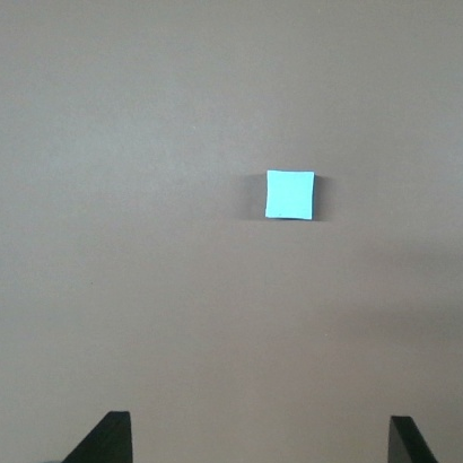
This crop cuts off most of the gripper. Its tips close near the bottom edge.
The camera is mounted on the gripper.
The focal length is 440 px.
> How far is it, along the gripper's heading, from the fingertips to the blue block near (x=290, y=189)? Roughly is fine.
40 centimetres
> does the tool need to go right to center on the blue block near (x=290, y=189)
yep
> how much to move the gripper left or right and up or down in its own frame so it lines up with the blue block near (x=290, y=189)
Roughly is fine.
right by 1 centimetre, up by 14 centimetres
